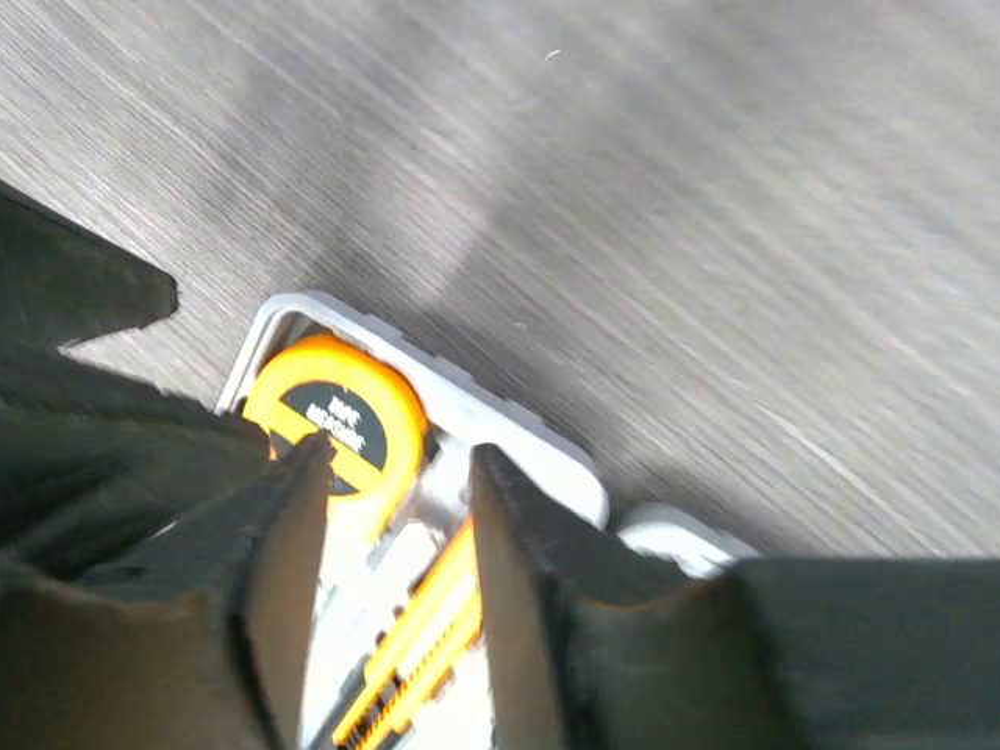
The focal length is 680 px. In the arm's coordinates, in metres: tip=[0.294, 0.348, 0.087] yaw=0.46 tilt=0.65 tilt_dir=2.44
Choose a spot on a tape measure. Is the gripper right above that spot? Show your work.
Tape measure: at (322, 389)
Where the gripper would land: (454, 383)
Error right in the picture ≈ -0.039 m
Error up in the picture ≈ -0.004 m
Picture right, in the arm's axes = (cos(yaw), sin(yaw)) = (cos(0.46), sin(0.46)) = (0.896, 0.444)
Picture up, in the arm's axes = (-sin(yaw), cos(yaw)) = (-0.444, 0.896)
Move = error right * picture right + error up * picture up = -0.039 * (0.896, 0.444) + (-0.004) * (-0.444, 0.896) = (-0.033, -0.021) m
Goal = tip + move = (0.294, 0.348) + (-0.033, -0.021) = (0.261, 0.327) m
Distance to move = sqrt((-0.033)^2 + (-0.021)^2) = 0.039 m
Lined up (within 0.02 m)? 0.039 >= 0.02, so no
